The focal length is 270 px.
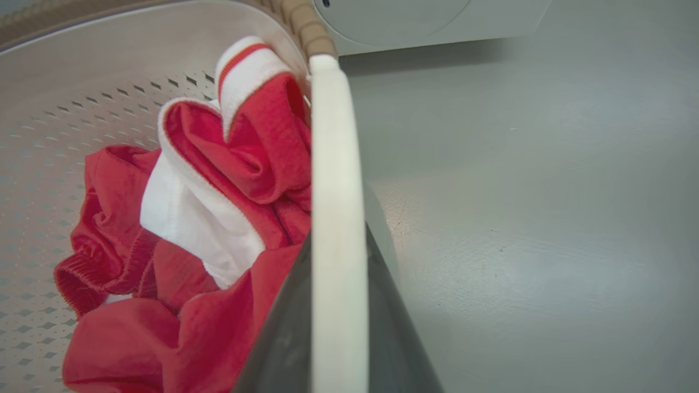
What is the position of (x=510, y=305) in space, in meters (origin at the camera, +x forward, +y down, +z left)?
(0.198, 0.065, -0.118)

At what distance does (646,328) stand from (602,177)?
0.367ft

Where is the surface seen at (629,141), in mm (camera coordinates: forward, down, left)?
(205, -62, -221)

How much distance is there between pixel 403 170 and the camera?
24.0 centimetres

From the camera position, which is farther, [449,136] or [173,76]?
[449,136]

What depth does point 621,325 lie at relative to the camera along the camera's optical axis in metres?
0.18

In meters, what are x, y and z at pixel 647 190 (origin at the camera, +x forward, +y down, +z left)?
(0.194, -0.021, -0.224)

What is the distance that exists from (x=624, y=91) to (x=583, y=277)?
0.525 ft

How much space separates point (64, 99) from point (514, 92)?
1.187 ft

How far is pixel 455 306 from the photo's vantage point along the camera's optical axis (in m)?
0.20

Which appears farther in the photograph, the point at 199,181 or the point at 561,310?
the point at 561,310

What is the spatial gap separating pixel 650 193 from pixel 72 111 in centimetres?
44.8

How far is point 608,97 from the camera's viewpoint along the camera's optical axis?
0.21m

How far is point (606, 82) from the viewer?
8.56 inches

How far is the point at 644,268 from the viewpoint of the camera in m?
0.18

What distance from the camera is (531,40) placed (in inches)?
9.40

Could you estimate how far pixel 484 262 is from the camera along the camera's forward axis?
0.21m

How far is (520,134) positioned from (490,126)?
0.03 meters

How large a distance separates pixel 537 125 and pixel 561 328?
16.0cm

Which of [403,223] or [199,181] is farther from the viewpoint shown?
[403,223]

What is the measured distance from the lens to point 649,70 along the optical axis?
21.1 centimetres
